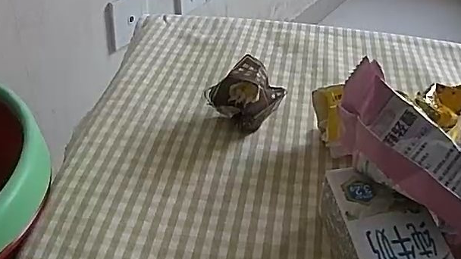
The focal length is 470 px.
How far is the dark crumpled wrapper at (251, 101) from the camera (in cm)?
35.4
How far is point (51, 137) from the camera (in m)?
0.668
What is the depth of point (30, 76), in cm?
59.1
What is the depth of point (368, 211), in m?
0.255
